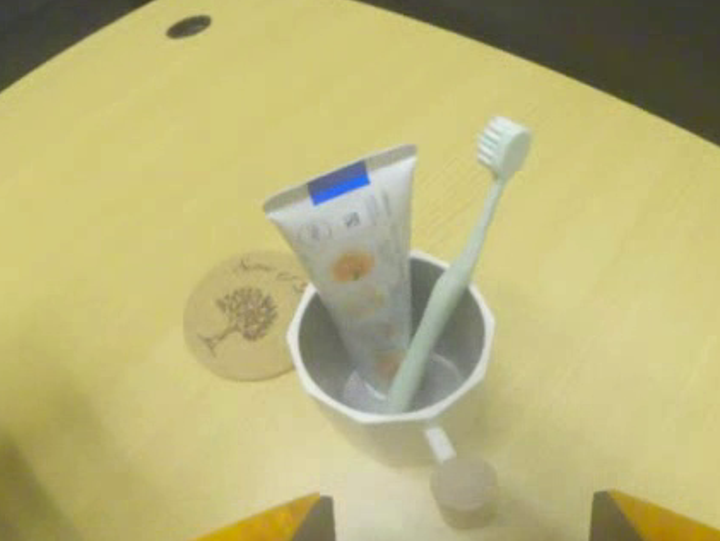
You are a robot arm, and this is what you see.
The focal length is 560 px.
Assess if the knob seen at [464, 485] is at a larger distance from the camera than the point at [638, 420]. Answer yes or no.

no

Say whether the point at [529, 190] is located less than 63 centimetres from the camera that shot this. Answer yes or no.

yes

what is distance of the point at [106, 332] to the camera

0.336 metres

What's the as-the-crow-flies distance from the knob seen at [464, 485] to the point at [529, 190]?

0.267 metres

